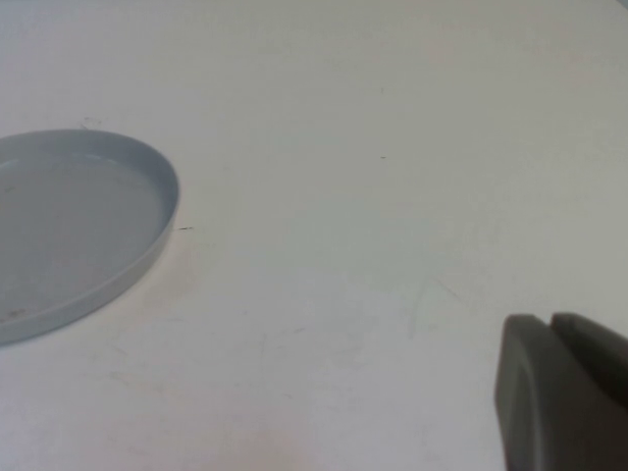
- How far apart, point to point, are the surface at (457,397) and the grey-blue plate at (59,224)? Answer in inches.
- around 10.1 inches
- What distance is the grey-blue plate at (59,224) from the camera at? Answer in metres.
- around 0.382 metres
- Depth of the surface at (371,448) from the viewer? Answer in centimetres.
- around 26.5 centimetres
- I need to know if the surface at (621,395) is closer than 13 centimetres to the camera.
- yes
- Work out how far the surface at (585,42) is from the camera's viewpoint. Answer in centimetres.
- around 60.6 centimetres
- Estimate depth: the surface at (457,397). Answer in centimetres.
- around 28.5 centimetres
